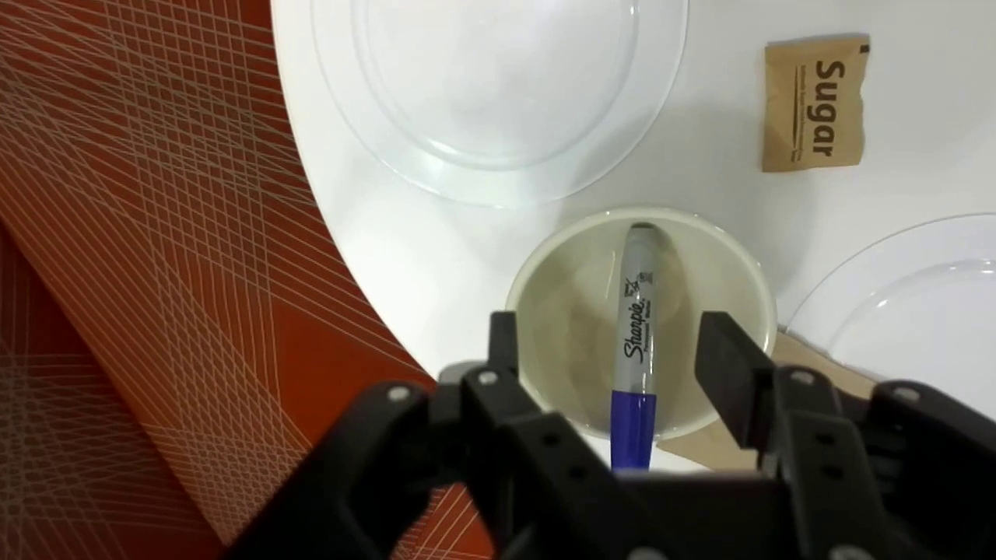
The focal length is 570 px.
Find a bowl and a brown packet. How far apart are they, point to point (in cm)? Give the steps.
Bowl: pixel (565, 285), depth ≈ 32.2 cm
Brown packet: pixel (814, 75), depth ≈ 27.5 cm
Offset across the image ≈ 15.3 cm
Depth offset = 32.2 - 27.5 = 4.7 cm
Straight-line distance = √(offset across the image² + depth offset²) = √(15.3² + 4.7²) = 16.0 cm
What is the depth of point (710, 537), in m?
0.083
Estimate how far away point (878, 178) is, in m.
0.295
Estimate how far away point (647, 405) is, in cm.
29.8
